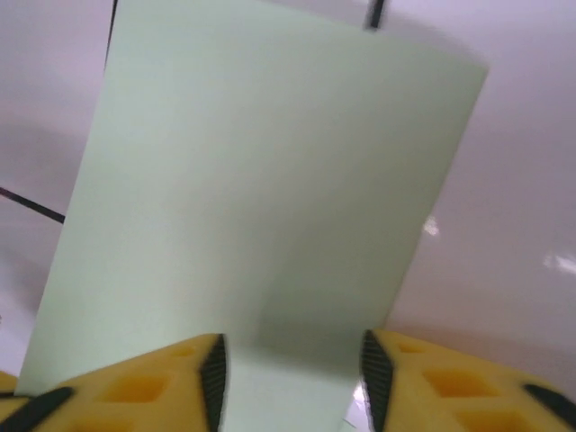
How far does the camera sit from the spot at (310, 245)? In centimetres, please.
10.4
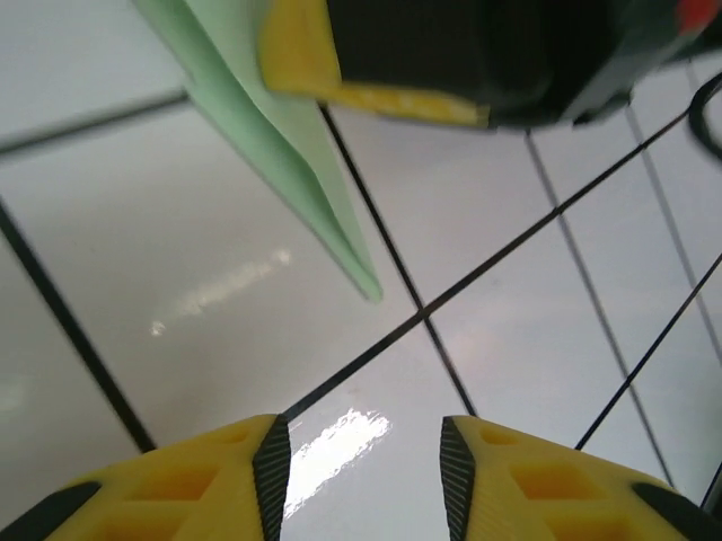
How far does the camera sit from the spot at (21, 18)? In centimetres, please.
11.4
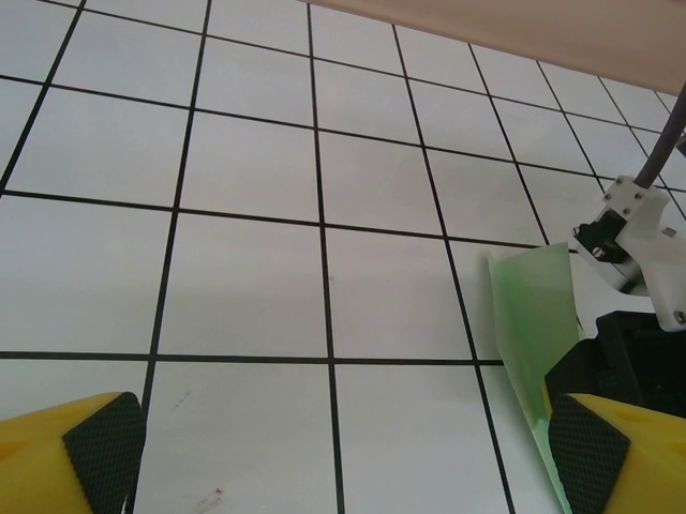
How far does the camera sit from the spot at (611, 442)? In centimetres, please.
7.3
